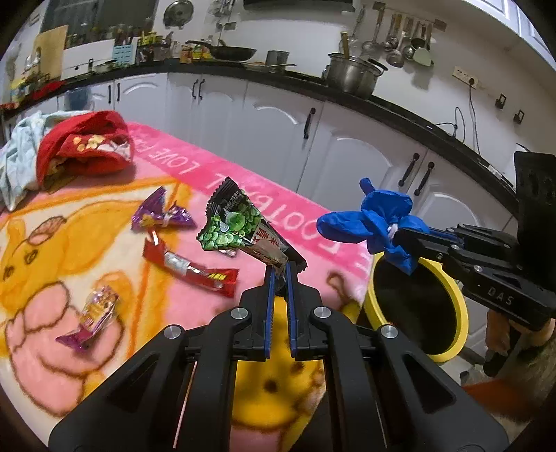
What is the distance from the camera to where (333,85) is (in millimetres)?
747

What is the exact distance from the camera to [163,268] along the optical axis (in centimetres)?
19.8

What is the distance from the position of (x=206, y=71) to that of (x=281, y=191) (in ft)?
3.38

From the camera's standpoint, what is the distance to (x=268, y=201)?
332mm

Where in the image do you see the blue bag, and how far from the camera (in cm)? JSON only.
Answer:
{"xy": [375, 217], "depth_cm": 14.4}

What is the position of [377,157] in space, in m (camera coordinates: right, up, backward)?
(0.332, 0.212, -0.635)

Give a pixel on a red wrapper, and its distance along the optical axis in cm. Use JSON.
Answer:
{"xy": [191, 269], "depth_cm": 18.8}

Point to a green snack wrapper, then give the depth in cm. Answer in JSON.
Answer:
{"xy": [237, 227], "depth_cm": 11.6}

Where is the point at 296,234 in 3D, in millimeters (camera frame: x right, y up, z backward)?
(25, -17, -287)

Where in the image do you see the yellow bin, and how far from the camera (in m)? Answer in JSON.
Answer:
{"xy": [451, 295], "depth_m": 0.332}

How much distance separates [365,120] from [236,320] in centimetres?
71.2

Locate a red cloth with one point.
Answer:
[82, 147]

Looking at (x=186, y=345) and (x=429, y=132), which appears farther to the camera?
(x=429, y=132)

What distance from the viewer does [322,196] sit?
2.756ft

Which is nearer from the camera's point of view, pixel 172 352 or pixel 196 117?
pixel 172 352

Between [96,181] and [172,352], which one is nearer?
[172,352]

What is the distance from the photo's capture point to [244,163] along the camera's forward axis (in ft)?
3.39

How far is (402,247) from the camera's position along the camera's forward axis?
0.469ft

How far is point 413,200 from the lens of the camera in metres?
0.61

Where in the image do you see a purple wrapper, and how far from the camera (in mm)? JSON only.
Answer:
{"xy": [162, 217], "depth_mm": 225}

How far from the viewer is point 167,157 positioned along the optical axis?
1.233 feet

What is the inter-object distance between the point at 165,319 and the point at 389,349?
0.584 ft

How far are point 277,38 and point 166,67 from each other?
810mm
